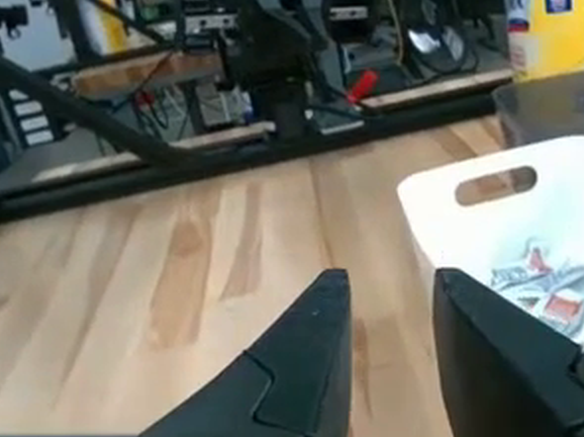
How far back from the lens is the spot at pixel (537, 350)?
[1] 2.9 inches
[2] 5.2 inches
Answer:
1
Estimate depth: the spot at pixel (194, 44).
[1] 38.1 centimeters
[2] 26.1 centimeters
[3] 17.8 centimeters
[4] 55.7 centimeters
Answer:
4
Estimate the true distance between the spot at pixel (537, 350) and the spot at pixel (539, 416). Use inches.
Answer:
0.4 inches
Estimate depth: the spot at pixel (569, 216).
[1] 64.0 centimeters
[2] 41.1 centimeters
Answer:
2
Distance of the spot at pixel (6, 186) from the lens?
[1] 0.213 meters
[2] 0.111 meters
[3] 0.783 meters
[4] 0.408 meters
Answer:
3
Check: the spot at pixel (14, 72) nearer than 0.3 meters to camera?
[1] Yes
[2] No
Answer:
2
